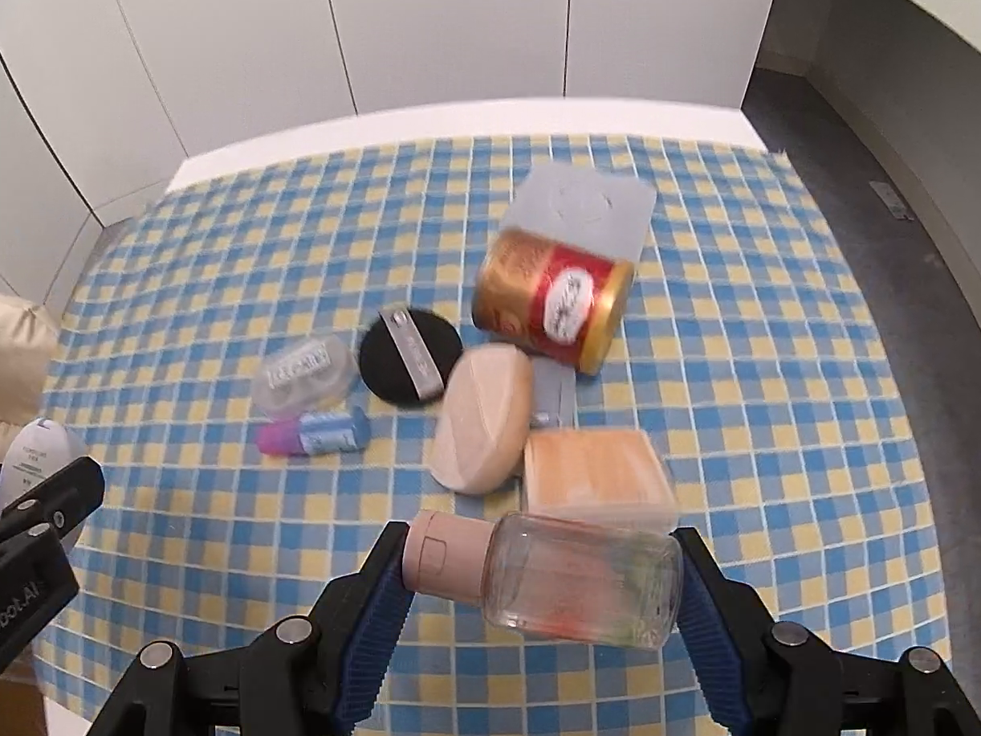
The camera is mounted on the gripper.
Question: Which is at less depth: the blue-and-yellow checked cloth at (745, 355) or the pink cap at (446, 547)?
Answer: The closer one is the pink cap.

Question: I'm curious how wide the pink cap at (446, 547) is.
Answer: Approximately 1.7 cm.

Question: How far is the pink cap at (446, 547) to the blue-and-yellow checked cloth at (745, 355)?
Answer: Straight line: 21.1 cm.

